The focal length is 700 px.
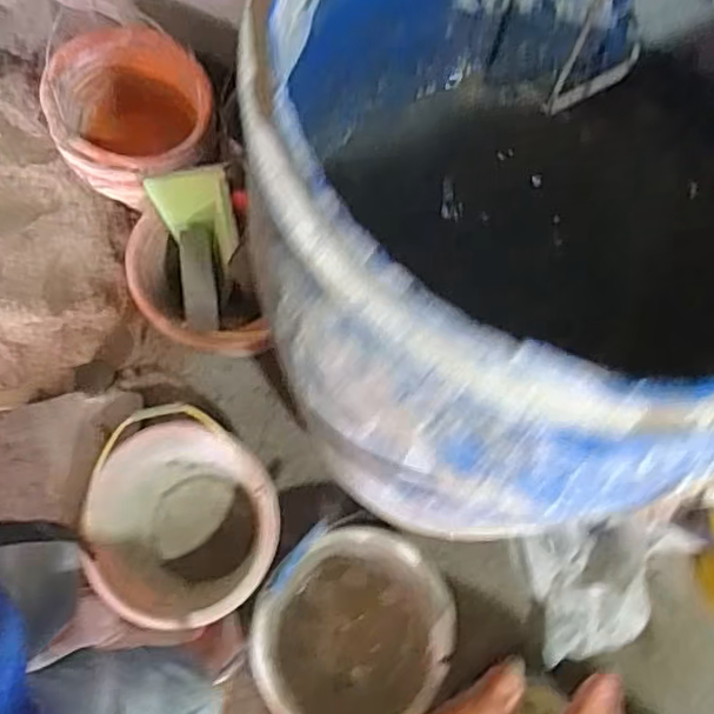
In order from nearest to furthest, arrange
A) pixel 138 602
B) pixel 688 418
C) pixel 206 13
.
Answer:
pixel 688 418 → pixel 138 602 → pixel 206 13

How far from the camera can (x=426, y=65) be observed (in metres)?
0.760

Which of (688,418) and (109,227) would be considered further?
(109,227)

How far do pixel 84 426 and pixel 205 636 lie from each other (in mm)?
461

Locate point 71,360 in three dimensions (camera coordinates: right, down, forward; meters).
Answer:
(-0.522, 0.011, 1.294)

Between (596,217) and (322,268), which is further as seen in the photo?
(596,217)

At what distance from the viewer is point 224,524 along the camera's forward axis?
127.3 cm

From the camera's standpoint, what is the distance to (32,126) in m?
1.360

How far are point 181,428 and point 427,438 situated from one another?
0.713 meters

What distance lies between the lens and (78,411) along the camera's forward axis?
127.7 centimetres

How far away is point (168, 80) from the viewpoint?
1.224 meters

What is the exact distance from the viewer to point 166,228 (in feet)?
3.822

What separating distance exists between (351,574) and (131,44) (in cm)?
94.4

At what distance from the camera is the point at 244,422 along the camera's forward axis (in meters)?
1.286

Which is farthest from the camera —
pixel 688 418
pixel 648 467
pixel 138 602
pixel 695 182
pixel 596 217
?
pixel 138 602

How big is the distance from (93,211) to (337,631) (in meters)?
0.877

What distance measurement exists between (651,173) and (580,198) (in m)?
0.077

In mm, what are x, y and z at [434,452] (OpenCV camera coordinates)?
(51, 64, 457)

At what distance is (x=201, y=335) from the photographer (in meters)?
1.097

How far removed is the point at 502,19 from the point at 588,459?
498 millimetres

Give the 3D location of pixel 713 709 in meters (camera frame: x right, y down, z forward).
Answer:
(0.606, 0.603, 1.157)

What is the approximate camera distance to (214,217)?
3.522ft

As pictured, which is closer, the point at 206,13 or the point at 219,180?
the point at 219,180
